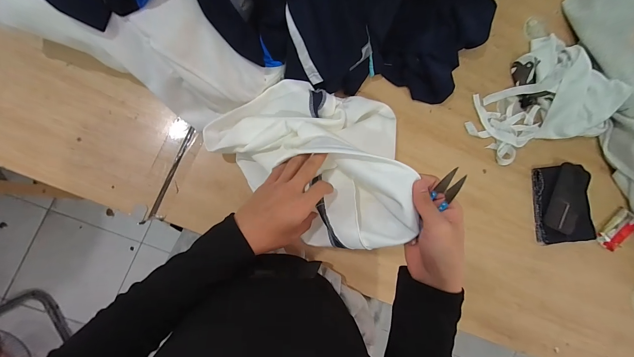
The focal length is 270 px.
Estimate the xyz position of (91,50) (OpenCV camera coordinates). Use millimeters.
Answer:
(-331, -189, 393)

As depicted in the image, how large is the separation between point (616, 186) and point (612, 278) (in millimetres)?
217

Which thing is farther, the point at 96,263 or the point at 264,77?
the point at 96,263

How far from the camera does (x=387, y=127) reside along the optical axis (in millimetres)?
501

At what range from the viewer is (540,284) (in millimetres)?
597

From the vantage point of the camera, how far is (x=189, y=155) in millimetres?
504

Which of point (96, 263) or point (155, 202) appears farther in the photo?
point (96, 263)

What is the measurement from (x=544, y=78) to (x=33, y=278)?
2009mm

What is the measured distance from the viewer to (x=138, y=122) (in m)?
0.493

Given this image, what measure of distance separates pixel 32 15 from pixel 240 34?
0.269 m

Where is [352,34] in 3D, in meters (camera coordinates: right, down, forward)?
(0.059, -0.238, 0.440)

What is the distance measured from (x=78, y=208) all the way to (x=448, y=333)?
4.958ft

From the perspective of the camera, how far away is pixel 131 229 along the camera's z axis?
4.059 feet

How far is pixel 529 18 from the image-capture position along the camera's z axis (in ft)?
2.092

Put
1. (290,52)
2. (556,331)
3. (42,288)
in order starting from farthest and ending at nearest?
(42,288)
(556,331)
(290,52)

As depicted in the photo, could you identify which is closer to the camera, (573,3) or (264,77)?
(264,77)

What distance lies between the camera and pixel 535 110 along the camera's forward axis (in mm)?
617

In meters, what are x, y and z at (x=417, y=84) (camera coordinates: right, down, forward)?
(0.212, -0.197, 0.562)

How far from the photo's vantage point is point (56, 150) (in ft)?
1.558

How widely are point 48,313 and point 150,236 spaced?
51.8 cm

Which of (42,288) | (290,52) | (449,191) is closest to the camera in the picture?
(449,191)

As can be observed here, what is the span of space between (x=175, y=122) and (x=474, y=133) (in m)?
0.613

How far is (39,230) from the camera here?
1.214 m
